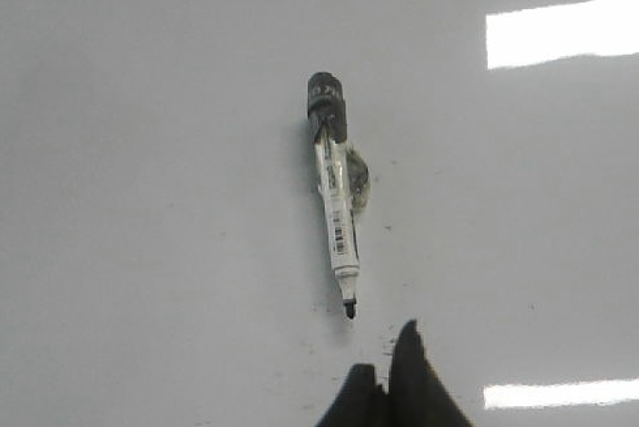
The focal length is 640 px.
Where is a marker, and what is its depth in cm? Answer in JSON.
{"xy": [335, 213], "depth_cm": 34.1}
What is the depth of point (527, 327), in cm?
34.1
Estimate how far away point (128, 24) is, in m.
0.411
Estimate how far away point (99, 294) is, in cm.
36.5
